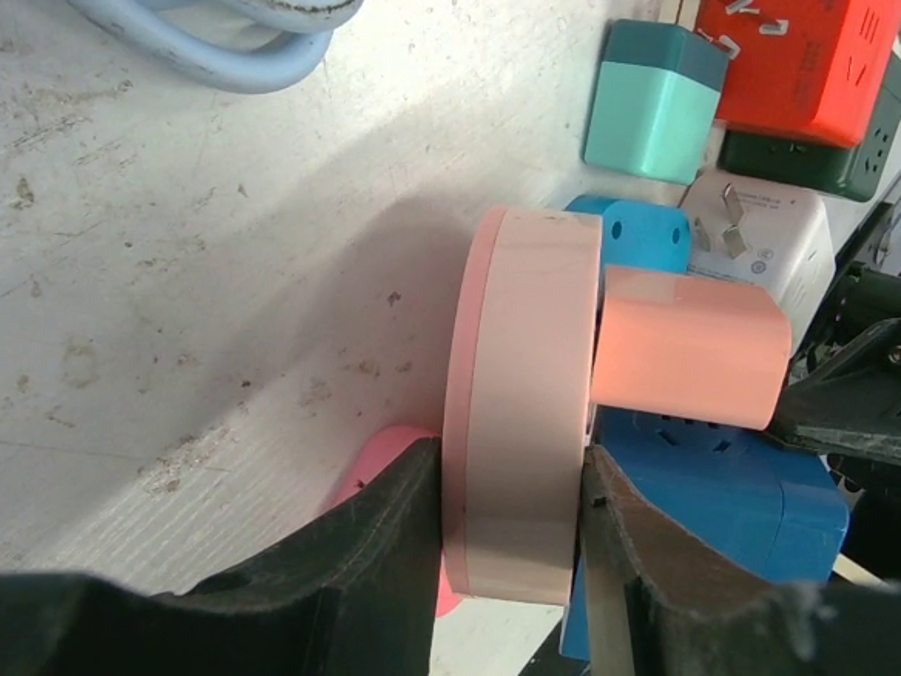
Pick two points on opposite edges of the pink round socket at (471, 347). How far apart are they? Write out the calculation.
True size: about 8.1 cm
Edges: (449, 582), (484, 215)
Size in pixels = sqrt((484 - 449)^2 + (582 - 215)^2) = 369 px
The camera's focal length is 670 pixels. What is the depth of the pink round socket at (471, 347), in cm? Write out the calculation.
Distance from the camera = focal length * true size / size in pixels = 670 * 8.1 / 369 = 14.7 cm
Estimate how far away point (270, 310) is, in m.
0.155
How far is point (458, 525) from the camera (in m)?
0.139
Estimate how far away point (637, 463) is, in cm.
16.0
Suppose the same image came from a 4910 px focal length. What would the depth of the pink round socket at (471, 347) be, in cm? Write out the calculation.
Distance from the camera = focal length * true size / size in pixels = 4910 * 8.1 / 369 = 107.8 cm
